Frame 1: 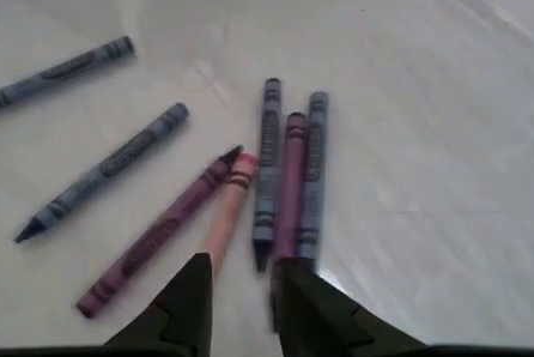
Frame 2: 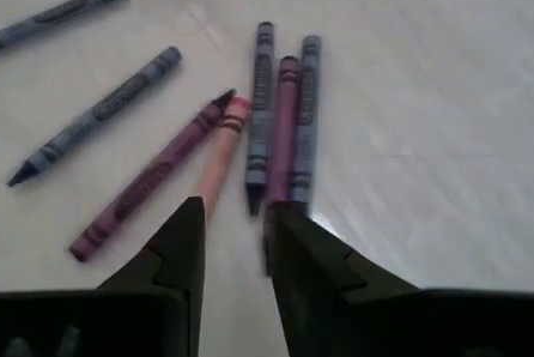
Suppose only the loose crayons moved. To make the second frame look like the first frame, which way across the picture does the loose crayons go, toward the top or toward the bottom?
toward the bottom
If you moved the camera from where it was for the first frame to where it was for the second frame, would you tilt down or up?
down
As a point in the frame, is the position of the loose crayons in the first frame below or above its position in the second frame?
below
